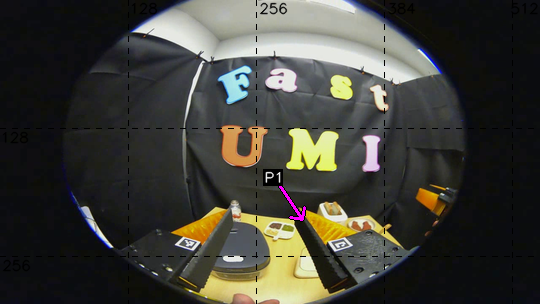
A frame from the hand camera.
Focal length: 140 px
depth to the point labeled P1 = 0.119 metres.
